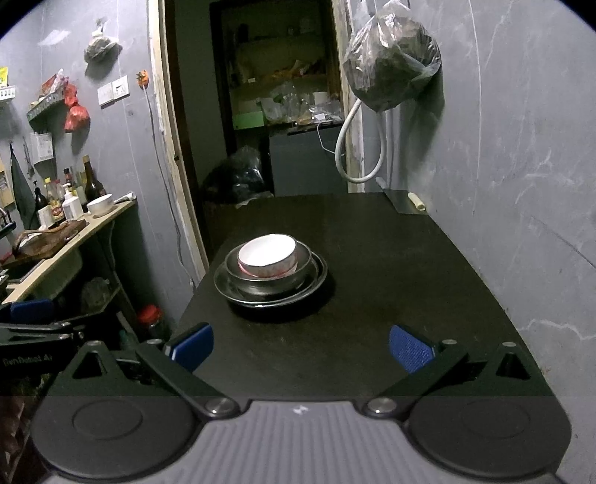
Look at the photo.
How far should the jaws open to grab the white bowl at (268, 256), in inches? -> 3 inches.
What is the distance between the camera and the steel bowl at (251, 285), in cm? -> 37 centimetres.
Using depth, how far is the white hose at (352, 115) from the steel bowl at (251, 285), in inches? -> 28 inches.
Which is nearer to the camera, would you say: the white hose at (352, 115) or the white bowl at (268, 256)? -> The white bowl.
